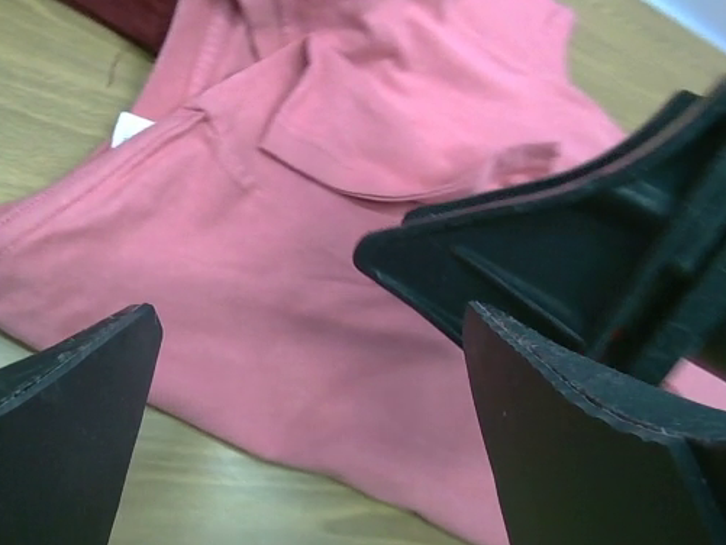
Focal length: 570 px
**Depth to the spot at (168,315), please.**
22.8 centimeters

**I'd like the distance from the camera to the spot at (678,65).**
57.6 centimeters

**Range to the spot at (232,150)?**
27.1 centimeters

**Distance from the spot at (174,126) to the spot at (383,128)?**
12.3 centimeters

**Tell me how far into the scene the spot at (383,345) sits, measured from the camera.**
27.6 centimeters

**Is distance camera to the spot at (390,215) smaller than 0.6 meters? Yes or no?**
Yes

